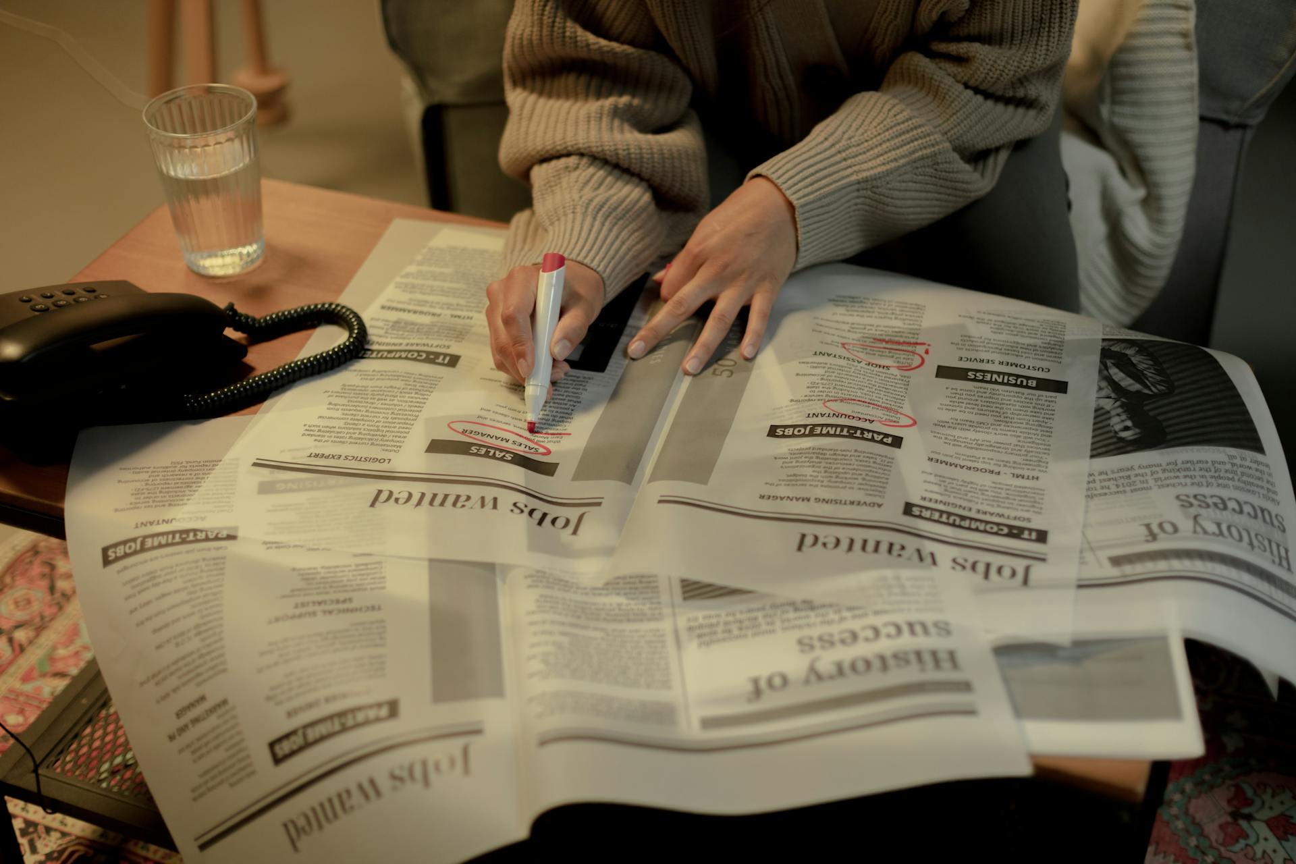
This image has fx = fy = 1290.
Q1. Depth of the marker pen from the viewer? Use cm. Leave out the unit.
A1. 85.6

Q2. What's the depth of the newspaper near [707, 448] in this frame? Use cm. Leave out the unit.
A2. 81.0

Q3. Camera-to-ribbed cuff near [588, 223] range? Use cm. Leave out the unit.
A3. 93.9

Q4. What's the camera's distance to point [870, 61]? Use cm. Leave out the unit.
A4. 106.2

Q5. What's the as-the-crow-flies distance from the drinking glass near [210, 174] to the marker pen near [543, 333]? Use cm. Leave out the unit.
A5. 27.2

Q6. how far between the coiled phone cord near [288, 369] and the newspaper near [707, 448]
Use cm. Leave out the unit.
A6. 28.5

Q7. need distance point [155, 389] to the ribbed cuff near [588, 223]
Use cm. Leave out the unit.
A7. 32.1

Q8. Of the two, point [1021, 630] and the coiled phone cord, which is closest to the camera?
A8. point [1021, 630]

